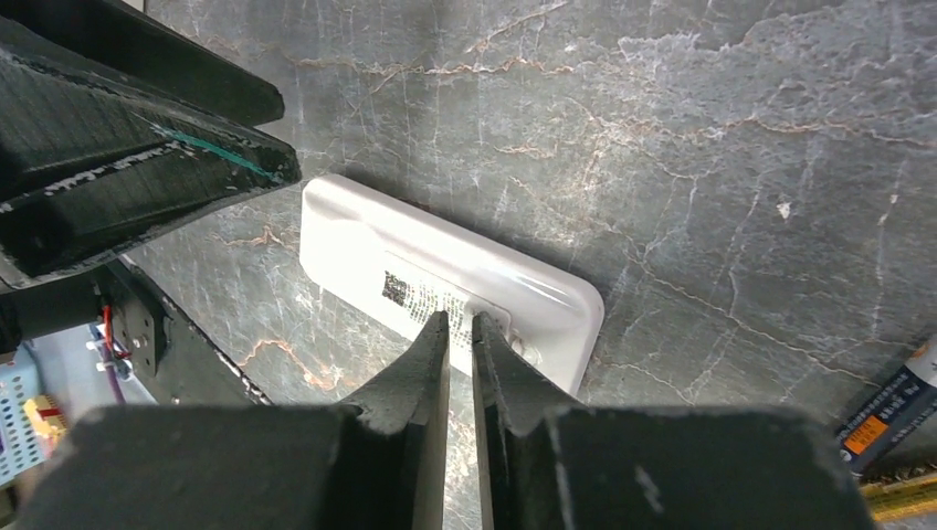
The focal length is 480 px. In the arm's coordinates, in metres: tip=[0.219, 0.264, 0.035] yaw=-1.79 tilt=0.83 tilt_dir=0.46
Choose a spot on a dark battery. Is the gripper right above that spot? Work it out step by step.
Dark battery: at (899, 407)
Spot straight below the gripper: (473, 313)
Error right in the image ≈ 0.108 m
Error up in the image ≈ -0.004 m
Image right, in the arm's axes = (cos(yaw), sin(yaw)) = (cos(-1.79), sin(-1.79)) = (-0.217, -0.976)
Image up, in the arm's axes = (-sin(yaw), cos(yaw)) = (0.976, -0.217)
Move = error right × image right + error up × image up = 0.108 × (-0.217, -0.976) + (-0.004) × (0.976, -0.217) = (-0.027, -0.105) m
New position = tip + move = (0.219, 0.264) + (-0.027, -0.105) = (0.192, 0.159) m
Length of the move = √((-0.027)² + (-0.105)²) = 0.108 m
Lined up (within 0.02 m)? 0.108 ≥ 0.02, so no
